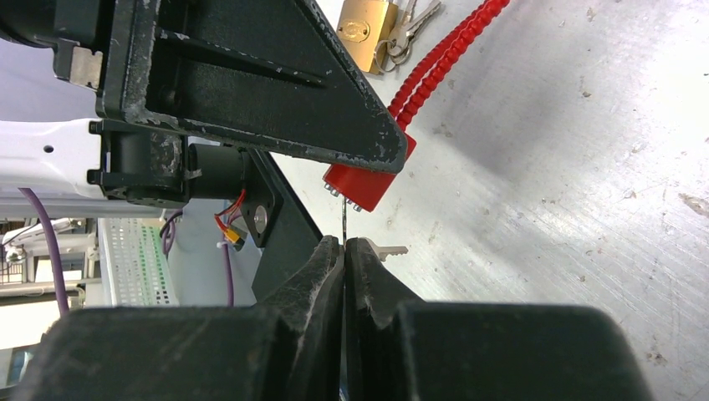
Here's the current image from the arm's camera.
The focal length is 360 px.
the spot at (x=164, y=265) distance from viewpoint: 73 cm
range delta the spot at (x=552, y=237) minus the spot at (x=344, y=190): 3 cm
the spot at (x=251, y=180) depth value: 41 cm
closest to lens, the spot at (x=89, y=149) or the spot at (x=504, y=236): the spot at (x=504, y=236)
